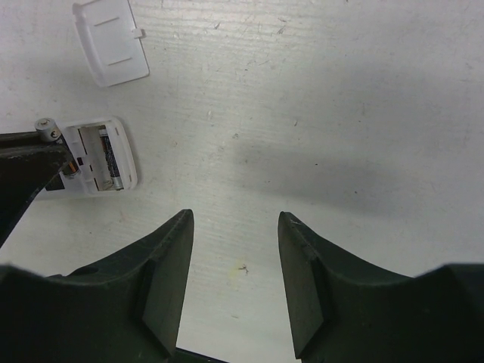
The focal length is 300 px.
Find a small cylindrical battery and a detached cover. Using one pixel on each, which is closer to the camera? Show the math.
Small cylindrical battery: pixel (115, 174), depth ≈ 20.4 cm
Detached cover: pixel (108, 33), depth ≈ 18.3 cm
Comparison: 18.3 < 20.4
Answer: detached cover
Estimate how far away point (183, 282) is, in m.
0.12
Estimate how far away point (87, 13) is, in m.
0.18
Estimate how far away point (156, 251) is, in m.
0.09
